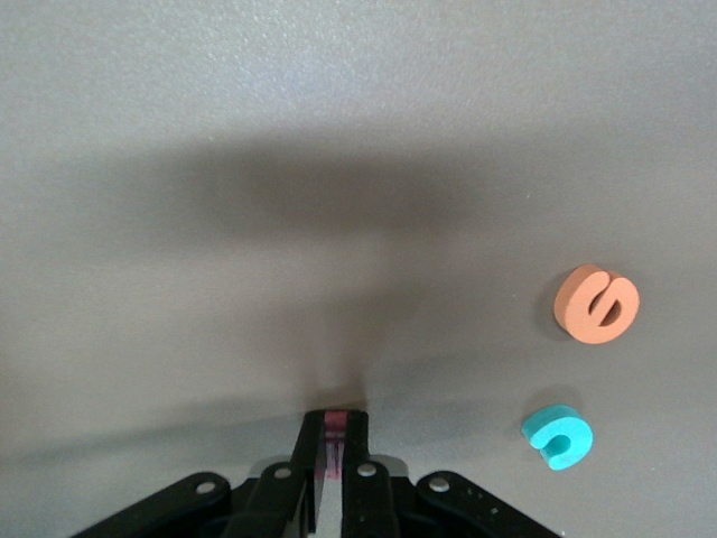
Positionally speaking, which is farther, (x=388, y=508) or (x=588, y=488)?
(x=588, y=488)

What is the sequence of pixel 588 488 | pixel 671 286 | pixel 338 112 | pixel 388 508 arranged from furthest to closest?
pixel 588 488
pixel 671 286
pixel 338 112
pixel 388 508

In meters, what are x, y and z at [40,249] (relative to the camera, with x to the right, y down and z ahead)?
(-0.094, -0.007, 0.126)

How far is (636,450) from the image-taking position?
0.574ft

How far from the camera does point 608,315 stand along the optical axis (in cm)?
14.6

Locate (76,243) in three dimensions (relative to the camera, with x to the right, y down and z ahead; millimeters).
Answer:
(-84, -9, 126)

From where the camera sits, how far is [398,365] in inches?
5.92

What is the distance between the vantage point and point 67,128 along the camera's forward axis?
116 mm

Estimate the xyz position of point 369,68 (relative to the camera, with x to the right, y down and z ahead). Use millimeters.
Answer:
(2, -56, 118)

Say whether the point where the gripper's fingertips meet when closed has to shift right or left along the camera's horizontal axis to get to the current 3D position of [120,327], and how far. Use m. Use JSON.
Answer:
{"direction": "left", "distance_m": 0.066}

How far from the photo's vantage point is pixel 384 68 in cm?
11.8

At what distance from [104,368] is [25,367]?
0.024 m

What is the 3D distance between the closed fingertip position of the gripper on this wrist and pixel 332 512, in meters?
0.033

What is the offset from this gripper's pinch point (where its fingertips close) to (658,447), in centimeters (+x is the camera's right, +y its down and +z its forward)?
(13.1, 0.9, 1.1)

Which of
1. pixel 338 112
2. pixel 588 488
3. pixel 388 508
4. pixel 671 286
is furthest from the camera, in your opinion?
pixel 588 488

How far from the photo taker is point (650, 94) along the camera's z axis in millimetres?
127

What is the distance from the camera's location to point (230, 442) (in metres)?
0.155

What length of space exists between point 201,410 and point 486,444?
0.350 feet

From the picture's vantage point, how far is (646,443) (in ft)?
0.572

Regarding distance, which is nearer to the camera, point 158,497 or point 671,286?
point 158,497

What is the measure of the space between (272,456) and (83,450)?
0.215ft

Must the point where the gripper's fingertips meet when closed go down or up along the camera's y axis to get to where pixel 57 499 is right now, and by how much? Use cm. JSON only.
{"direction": "down", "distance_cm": 2.0}

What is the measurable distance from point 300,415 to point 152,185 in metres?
0.090

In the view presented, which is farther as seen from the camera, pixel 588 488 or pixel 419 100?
pixel 588 488

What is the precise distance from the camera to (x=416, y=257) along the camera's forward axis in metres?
0.137

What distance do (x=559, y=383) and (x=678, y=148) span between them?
87 millimetres
